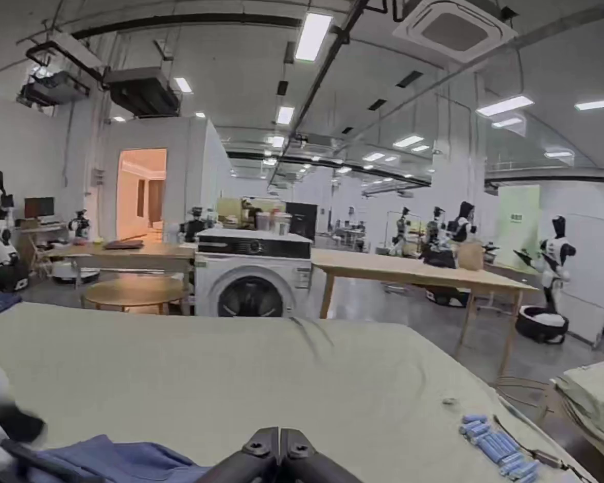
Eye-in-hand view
**In this photo, does the surface at (523, 323) lie less than 7 m from the point the shot was taken from?**
Yes.

**How much further away from here is the surface at (406, 113) than the surface at (149, 246)? I need it in m. Use a full sentence.**
The depth of the surface at (406, 113) exceeds that of the surface at (149, 246) by 6.13 m.

**Which is at a greater distance from the camera, the surface at (162, 103) or the surface at (281, 170)? Use a full sentence.**
Between the surface at (162, 103) and the surface at (281, 170), the greater distance from the camera belongs to the surface at (281, 170).

**Find out if the surface at (220, 242) is farther than 3 m from the camera**
No.

**i need the depth for the surface at (153, 255)
I need it in m. Use a full sentence.**
The range from the camera to the surface at (153, 255) is 1.44 m.

**How far is the surface at (153, 255) from the surface at (281, 170)? I need it in m. Use a full sentence.**
A straight line from the surface at (153, 255) to the surface at (281, 170) would be 7.46 m long.

